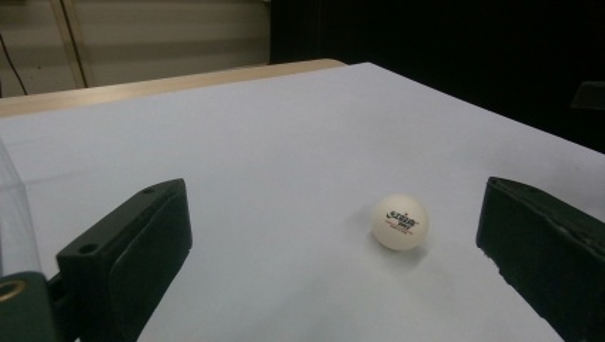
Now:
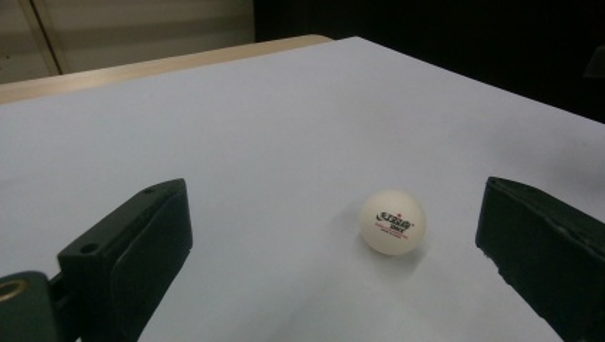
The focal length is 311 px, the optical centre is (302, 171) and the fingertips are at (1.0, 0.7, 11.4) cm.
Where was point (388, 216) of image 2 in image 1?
[397, 214]
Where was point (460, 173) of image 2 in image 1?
[461, 185]
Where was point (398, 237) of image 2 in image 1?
[405, 232]
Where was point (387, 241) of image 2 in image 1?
[395, 236]
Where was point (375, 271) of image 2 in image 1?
[383, 265]
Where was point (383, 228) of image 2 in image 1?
[392, 225]
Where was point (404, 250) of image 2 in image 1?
[410, 245]
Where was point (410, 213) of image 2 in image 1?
[415, 212]
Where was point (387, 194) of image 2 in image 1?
[395, 197]
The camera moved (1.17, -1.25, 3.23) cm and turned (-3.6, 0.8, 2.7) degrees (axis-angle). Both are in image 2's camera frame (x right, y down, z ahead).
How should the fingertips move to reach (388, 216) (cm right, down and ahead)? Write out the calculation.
Same point in image 1: (397, 214)
Lens distortion: small
Without the rotation = (397, 214) rotated by (3.6, -0.8, -2.7) degrees = (393, 190)
Shift in y = 190 - 216 = -26 px
Pixels from centre = 190 - 171 = 19 px
Depth = (focal length × move down - pixels from centre × move ahead) / shift = (311 × (-1.25) - 19 × 3.23) / (-26) = (-388.75 - 61.37) / (-26) = -450.12 / (-26) = 17.3 cm
Right of the camera = (x - centre x) × depth / focal length = (388 - 302) × 17.3 / 311 = 4.8 cm
Down from the camera = (y - centre y) × depth / focal length = (216 - 171) × 17.3 / 311 = 2.5 cm
From the fingertips = (right, down, depth) - fingertips = (4.8, 2.5, 17.3) - (1.0, 0.7, 11.4) = (3.8, 1.8, 5.9) cm
Between the fingers? no
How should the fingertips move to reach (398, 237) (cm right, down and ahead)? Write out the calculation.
Same point in image 1: (405, 232)
Lens distortion: small
Without the rotation = (405, 232) rotated by (3.6, -0.8, -2.7) degrees = (401, 207)
Shift in y = 207 - 237 = -30 px
Pixels from centre = 207 - 171 = 36 px
Depth = (focal length × move down - pixels from centre × move ahead) / shift = (311 × (-1.25) - 36 × 3.23) / (-30) = (-388.75 - 116.28) / (-30) = -505.03 / (-30) = 16.8 cm
Right of the camera = (x - centre x) × depth / focal length = (398 - 302) × 16.8 / 311 = 5.2 cm
Down from the camera = (y - centre y) × depth / focal length = (237 - 171) × 16.8 / 311 = 3.6 cm
From the fingertips = (right, down, depth) - fingertips = (5.2, 3.6, 16.8) - (1.0, 0.7, 11.4) = (4.2, 2.9, 5.4) cm
Between the fingers? no
